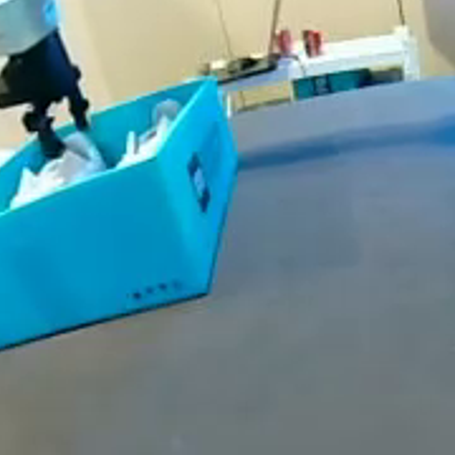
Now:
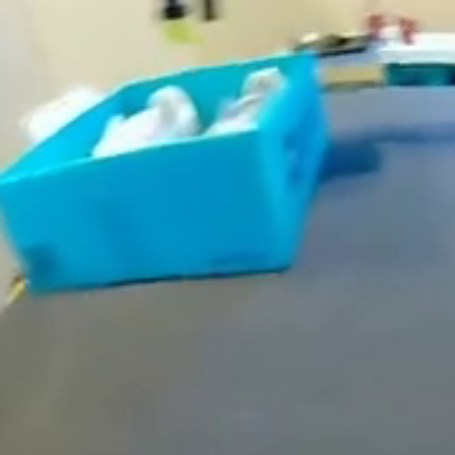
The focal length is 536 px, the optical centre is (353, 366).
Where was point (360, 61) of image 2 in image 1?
[270, 81]
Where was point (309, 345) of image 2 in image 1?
[239, 366]
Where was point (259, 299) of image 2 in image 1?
[185, 328]
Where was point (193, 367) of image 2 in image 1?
[127, 407]
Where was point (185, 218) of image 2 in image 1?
[102, 258]
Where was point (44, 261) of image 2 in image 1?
out of view
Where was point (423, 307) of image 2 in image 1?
[350, 309]
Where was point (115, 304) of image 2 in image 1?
[46, 356]
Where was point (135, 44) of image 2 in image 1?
hidden
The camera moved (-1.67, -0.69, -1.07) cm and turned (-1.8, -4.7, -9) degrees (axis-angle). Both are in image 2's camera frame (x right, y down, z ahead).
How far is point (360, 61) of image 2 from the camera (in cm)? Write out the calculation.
Same point in image 1: (270, 81)
Lens distortion: too large to triangulate
Depth ≈ 159.0 cm
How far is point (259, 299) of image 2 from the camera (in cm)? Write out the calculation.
Same point in image 1: (185, 328)
Lens distortion: too large to triangulate
Depth ≈ 46.0 cm
